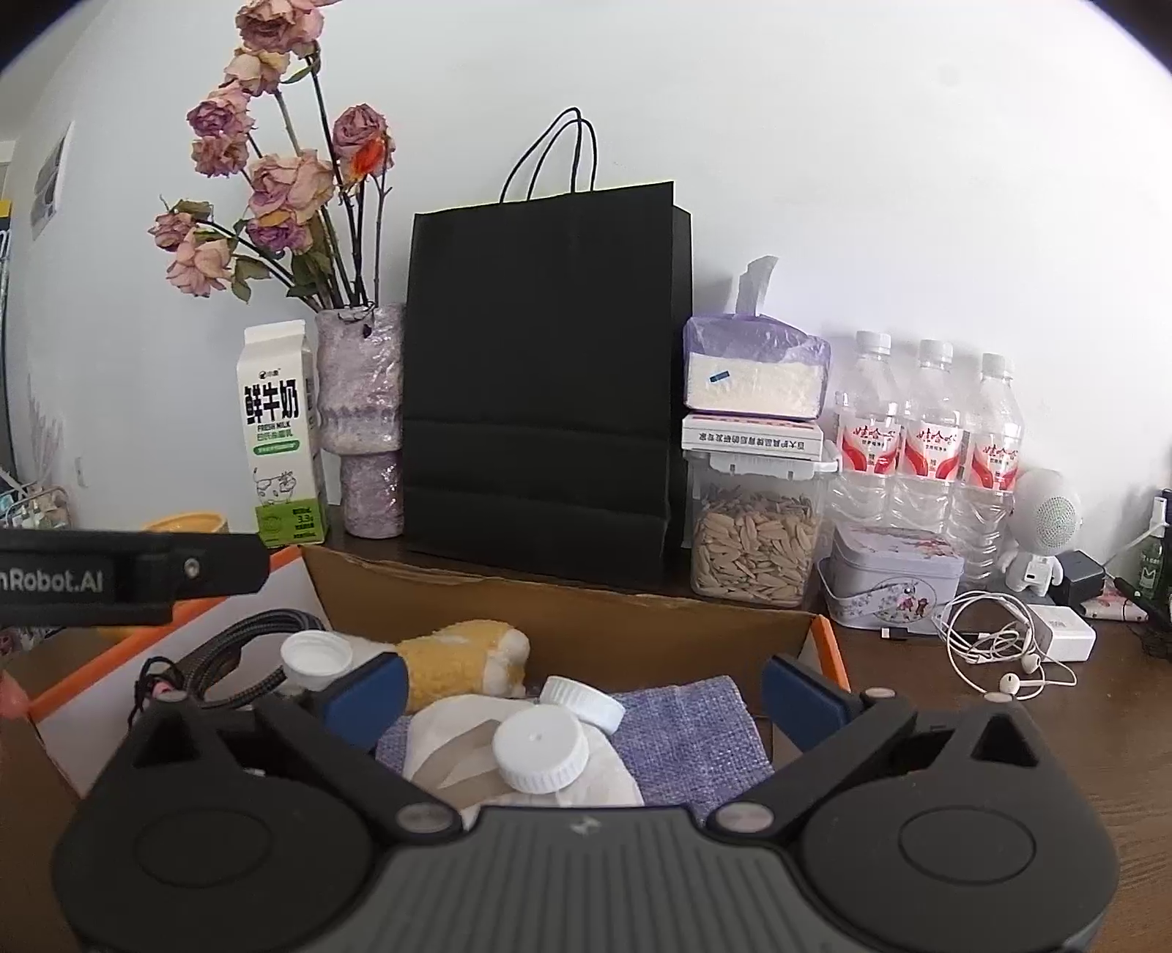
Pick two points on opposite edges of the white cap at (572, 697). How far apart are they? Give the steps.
Real size: about 2.9 cm
Edges: (544, 684), (621, 721)
Size in pixels = sqrt((621 - 544)^2 + (721 - 684)^2) = 85 px
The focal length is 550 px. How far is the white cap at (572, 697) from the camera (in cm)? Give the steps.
Depth = focal length * real size / size in pixels = 550 * 2.9 / 85 = 18.8 cm
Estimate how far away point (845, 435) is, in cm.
42.7
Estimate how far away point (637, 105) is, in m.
0.425
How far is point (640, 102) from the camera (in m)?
0.423
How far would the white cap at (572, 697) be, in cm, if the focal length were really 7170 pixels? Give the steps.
Depth = focal length * real size / size in pixels = 7170 * 2.9 / 85 = 244.6 cm
